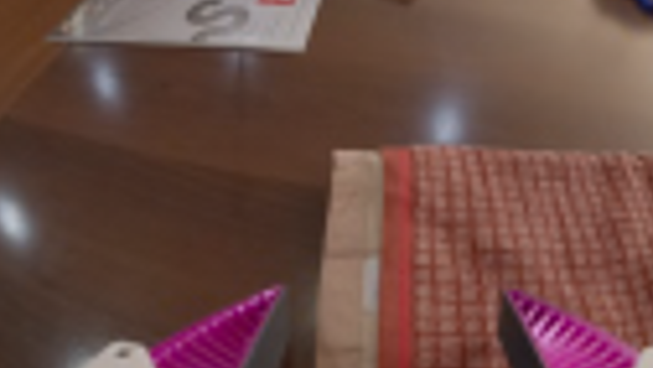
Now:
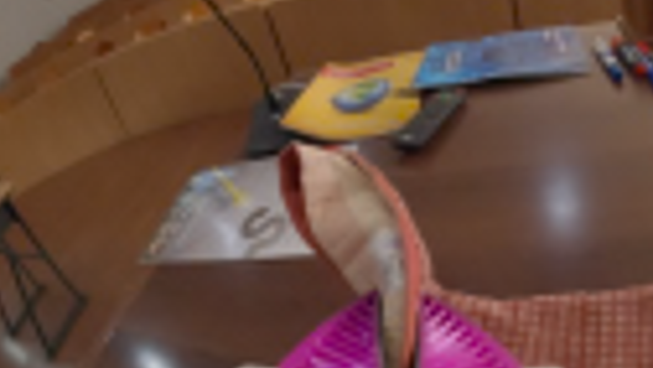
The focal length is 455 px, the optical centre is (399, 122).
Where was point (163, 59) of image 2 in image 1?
out of view
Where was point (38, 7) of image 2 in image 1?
out of view
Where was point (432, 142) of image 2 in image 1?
out of view
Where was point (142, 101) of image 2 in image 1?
out of view
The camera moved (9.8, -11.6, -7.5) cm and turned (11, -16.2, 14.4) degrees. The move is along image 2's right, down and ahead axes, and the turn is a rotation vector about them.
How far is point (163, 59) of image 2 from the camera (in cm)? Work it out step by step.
Same point in image 1: out of view, so can't triangulate
Estimated depth ≈ 332.4 cm
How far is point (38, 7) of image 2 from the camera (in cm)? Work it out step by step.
Same point in image 1: out of view, so can't triangulate
Estimated depth ≈ 514.9 cm
